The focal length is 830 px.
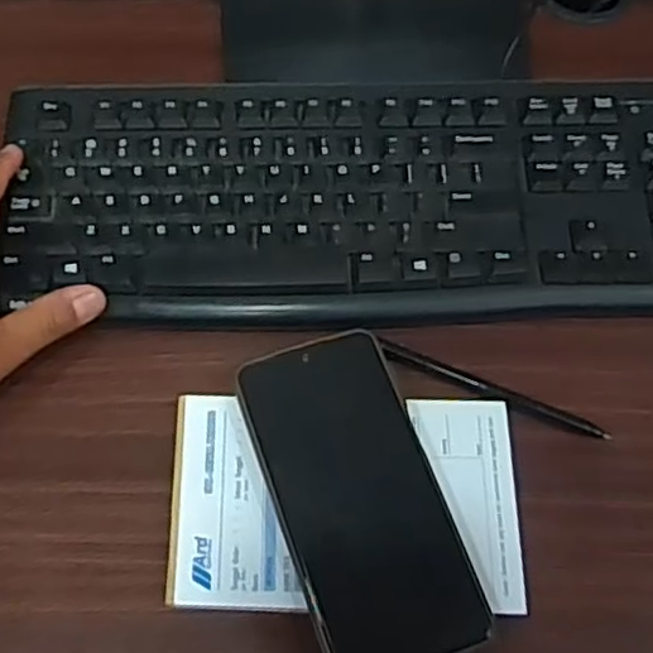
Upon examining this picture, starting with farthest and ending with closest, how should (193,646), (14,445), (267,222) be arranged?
(267,222), (14,445), (193,646)

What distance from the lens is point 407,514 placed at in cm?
39.3

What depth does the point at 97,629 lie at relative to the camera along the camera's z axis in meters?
0.369

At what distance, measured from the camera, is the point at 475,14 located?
0.549m

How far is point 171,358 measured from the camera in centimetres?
43.3

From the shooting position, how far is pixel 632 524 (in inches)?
16.29

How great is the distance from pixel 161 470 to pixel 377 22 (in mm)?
327

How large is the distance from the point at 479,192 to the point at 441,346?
93mm

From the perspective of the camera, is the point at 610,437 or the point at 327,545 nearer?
the point at 327,545

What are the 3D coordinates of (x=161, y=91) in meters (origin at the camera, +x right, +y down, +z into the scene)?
(-0.098, -0.138, 0.493)

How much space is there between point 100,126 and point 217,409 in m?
0.184

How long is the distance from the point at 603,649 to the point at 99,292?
11.80 inches

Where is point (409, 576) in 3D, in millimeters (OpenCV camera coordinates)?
(39, 117, 384)

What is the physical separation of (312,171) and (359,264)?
0.211ft

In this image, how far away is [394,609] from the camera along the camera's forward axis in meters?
0.378

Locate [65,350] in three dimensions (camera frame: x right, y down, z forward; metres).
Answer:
(-0.140, 0.013, 0.434)

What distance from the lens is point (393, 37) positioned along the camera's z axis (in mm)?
555

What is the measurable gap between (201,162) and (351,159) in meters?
0.085

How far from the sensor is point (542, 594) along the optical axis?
0.390m

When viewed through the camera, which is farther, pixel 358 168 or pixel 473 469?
pixel 358 168

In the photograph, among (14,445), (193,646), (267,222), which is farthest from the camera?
(267,222)

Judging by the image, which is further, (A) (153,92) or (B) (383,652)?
(A) (153,92)

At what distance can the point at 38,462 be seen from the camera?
40.7 centimetres
